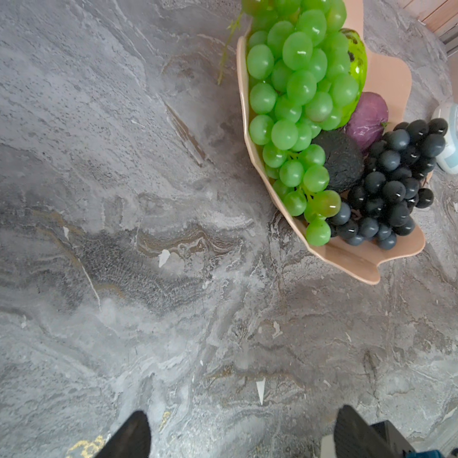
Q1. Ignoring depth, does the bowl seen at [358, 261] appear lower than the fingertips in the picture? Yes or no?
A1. no

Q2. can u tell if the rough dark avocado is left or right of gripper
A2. right

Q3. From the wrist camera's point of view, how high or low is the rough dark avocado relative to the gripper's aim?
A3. up by 5.3cm

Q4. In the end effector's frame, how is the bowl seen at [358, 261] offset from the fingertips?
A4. right by 10.5cm, down by 2.4cm, forward by 16.1cm

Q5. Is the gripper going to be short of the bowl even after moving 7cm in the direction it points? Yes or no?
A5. yes

